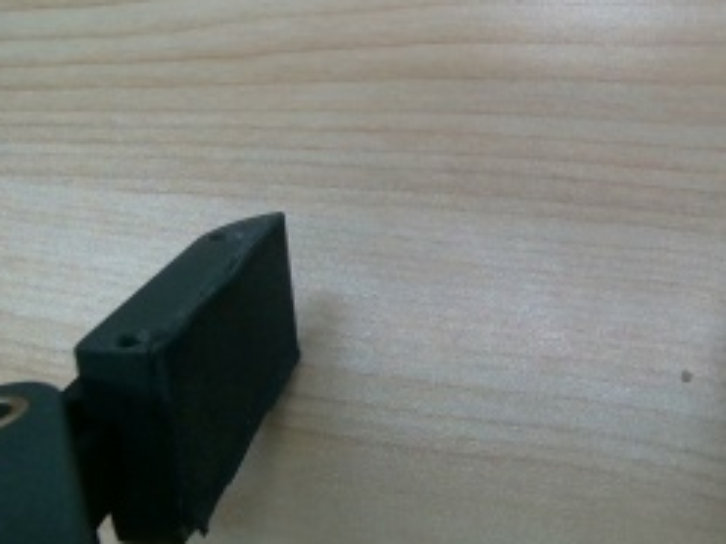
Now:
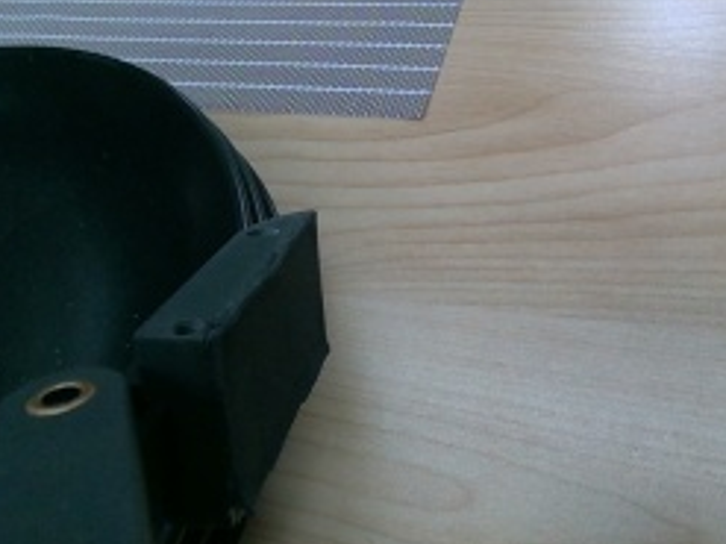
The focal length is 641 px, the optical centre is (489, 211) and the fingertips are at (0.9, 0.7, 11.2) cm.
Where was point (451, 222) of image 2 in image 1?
[14, 60]
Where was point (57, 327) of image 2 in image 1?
out of view
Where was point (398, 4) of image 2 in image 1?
out of view
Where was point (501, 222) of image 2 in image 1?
[86, 60]
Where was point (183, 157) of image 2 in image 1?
out of view
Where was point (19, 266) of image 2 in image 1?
out of view
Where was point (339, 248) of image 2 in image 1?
out of view
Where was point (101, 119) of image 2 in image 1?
out of view
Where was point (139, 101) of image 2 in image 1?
out of view
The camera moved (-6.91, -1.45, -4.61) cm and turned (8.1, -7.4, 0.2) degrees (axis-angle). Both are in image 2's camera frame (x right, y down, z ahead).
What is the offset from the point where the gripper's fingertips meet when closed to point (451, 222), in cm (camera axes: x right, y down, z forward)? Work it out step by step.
In image 1: (14, 60)
Lens distortion: small
Without the rotation = (14, 60) rotated by (-8.1, 7.4, -0.2) degrees = (140, 163)
Shift in x = 140 - 451 = -311 px
Pixels from centre = 140 - 489 = -349 px
Depth = (focal length * move right - pixels from centre * move ahead) / shift = (641 * (-6.91) - (-349) * (-4.61)) / (-311) = (-4429.31 - 1608.89) / (-311) = -6038.2 / (-311) = 19.4 cm
Right of the camera = (x - centre x) * depth / focal length = (451 - 489) * 19.4 / 641 = -1.2 cm
Down from the camera = (y - centre y) * depth / focal length = (222 - 211) * 19.4 / 641 = 0.3 cm
Offset = (right, down, depth) - fingertips = (-1.2, 0.3, 19.4) - (0.9, 0.7, 11.2) = (-2.1, -0.4, 8.2) cm
Between the fingers? no
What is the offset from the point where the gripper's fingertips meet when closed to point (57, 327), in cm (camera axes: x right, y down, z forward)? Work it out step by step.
In image 1: out of view, so can't triangulate
Depth by eye: about 17.7 cm
Right of the camera: about -12.1 cm
Down from the camera: about 3.3 cm
Offset = (right, down, depth) - fingertips = (-12.1, 3.3, 17.7) - (0.9, 0.7, 11.2) = (-13.0, 2.6, 6.5) cm
Between the fingers? no
